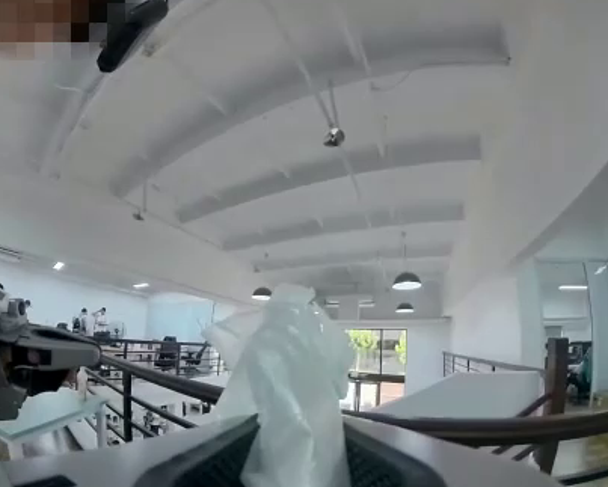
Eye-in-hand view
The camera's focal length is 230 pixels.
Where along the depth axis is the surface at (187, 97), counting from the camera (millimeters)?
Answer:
Estimated at 2166 mm.
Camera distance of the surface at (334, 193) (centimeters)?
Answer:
Looks like 392.4 cm.
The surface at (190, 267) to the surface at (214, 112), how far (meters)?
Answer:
3.328 m
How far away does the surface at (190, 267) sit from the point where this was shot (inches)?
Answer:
182.7 in from the camera.
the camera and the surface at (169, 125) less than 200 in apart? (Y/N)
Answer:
Y
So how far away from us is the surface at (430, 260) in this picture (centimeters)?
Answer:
Around 513.8 cm.
